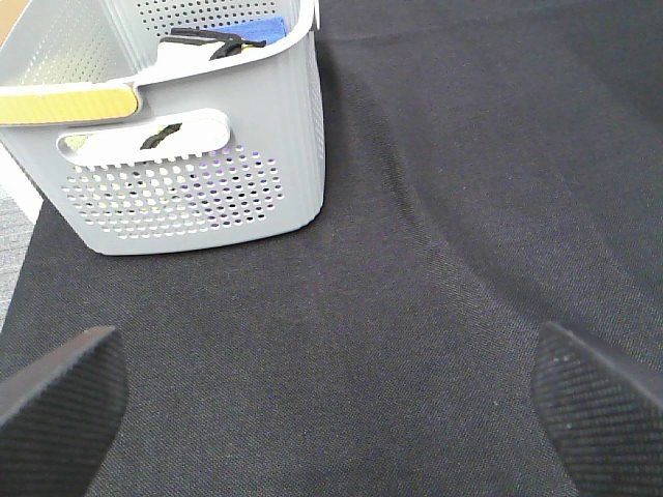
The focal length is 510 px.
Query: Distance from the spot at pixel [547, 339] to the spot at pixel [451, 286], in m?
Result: About 0.284 m.
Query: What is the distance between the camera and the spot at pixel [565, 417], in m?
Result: About 0.103 m.
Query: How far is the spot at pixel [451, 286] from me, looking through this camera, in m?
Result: About 0.391 m.
